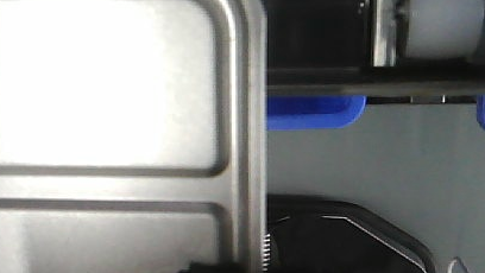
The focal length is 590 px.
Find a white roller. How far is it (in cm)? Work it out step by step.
Position in the image: (445, 7)
Endpoints: (405, 8), (484, 10)
Span in the image = √((484 − 405)² + (10 − 8)²) = 79 px
Real span ≈ 2.4 cm
Depth = focal length × real span / span in the image = 590 × 2.4 / 79 = 17.9 cm
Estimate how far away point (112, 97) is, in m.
0.126
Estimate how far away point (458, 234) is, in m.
0.892
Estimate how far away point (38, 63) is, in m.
0.125
